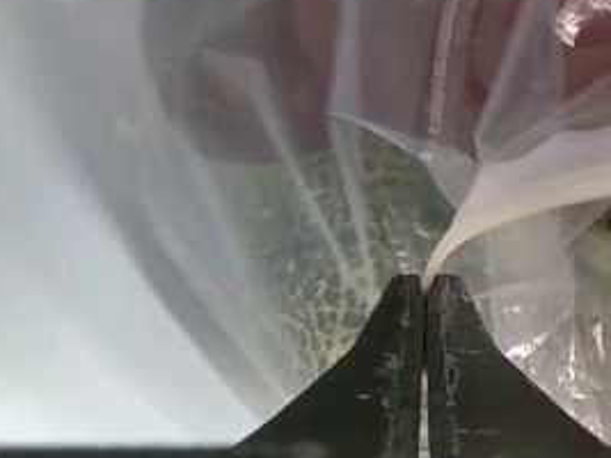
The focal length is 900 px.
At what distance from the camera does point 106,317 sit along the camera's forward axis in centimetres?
25.5

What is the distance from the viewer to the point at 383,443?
0.265 ft

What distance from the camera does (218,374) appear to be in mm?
273

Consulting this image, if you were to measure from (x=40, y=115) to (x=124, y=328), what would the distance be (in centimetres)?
6.2

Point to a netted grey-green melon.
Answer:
(314, 255)

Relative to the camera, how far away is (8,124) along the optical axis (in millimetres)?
238

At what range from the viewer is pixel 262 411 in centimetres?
28.2

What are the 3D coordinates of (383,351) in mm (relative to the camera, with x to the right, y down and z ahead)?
(10, 15, 108)

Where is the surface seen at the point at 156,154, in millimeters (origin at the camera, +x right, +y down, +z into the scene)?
(-39, -21, 247)

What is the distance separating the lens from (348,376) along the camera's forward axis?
100mm

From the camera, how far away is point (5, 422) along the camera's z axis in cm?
24.4

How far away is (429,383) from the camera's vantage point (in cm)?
10.0
